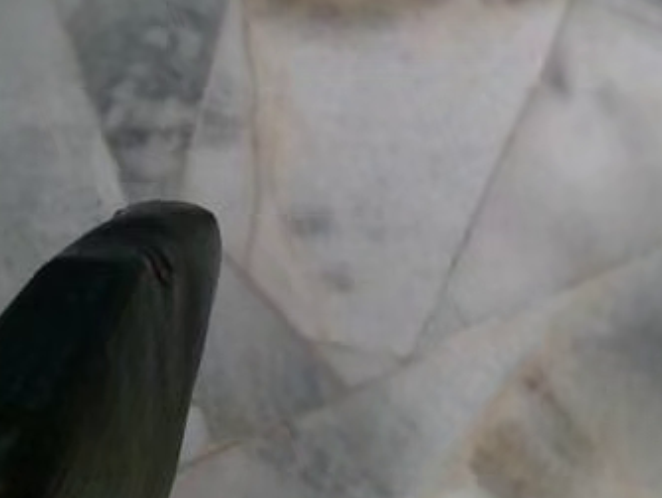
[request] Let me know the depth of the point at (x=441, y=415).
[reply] 61.3cm
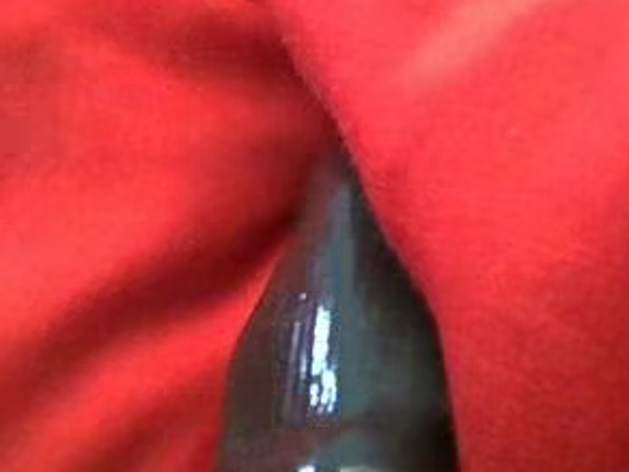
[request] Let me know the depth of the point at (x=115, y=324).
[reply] 7.3cm
